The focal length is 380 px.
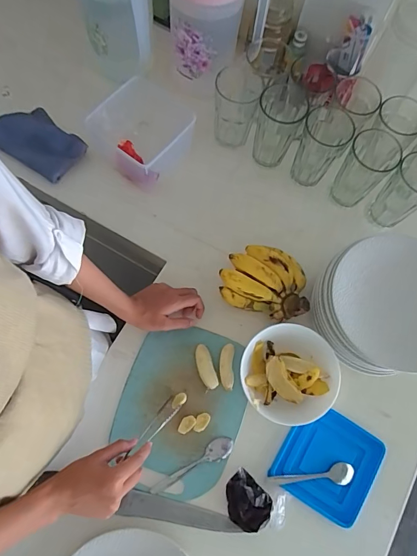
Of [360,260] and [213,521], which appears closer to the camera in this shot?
[213,521]

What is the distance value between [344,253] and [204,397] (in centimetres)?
30.3

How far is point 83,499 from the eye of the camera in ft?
1.397

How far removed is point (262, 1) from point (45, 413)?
26.04 inches

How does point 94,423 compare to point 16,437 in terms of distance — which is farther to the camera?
point 94,423

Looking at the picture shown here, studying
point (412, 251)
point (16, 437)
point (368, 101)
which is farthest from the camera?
point (368, 101)

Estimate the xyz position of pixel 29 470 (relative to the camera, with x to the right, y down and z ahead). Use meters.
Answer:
(-0.197, 0.212, 0.405)

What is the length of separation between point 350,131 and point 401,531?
1.247m

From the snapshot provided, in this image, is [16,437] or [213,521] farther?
[213,521]

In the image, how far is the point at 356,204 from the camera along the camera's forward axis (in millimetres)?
699

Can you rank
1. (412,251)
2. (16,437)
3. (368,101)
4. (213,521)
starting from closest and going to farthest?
(16,437), (213,521), (412,251), (368,101)

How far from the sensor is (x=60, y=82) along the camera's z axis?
744mm

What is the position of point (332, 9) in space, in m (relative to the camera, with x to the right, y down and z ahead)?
(0.219, -0.471, 0.706)

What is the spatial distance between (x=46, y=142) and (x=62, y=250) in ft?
1.155

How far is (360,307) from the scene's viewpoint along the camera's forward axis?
0.558 m

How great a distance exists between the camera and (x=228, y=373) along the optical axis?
1.871ft

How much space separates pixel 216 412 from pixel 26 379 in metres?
0.292

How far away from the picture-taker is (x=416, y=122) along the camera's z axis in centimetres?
68.1

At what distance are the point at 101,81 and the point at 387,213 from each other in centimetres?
57.7

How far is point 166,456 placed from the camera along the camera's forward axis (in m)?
0.538

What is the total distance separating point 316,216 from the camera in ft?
2.294

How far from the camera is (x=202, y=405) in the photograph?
56.6cm

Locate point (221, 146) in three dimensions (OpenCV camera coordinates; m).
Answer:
(0.025, -0.243, 0.728)
